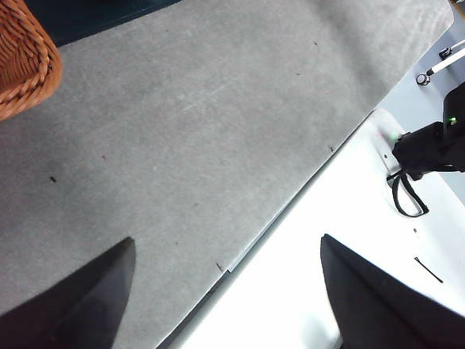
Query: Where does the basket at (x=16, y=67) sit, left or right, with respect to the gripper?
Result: left
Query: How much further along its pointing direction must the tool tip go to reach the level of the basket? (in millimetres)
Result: about 159 mm
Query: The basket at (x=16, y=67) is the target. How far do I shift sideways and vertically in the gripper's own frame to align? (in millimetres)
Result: 153 mm left / 42 mm up
